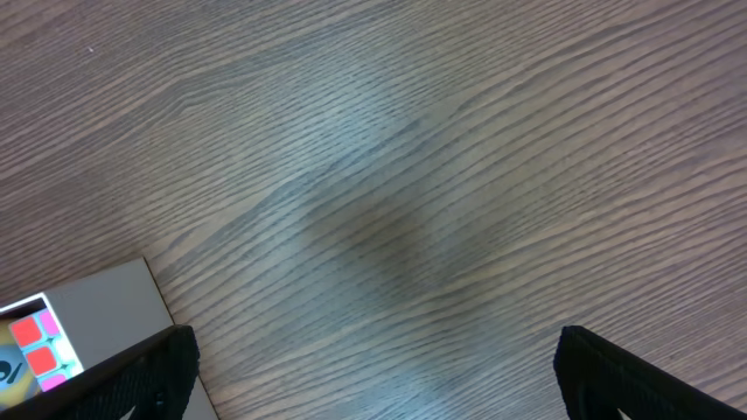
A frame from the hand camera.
I need to line up with the round toy. How far sideways, in cm? left by 23.1 centimeters
For alignment with the round toy, how much vertical motion in the tool frame does the gripper need, in cm? down by 13.8 centimeters
Find the distance between the round toy and the camera. Measure in cm. 24.7 centimeters
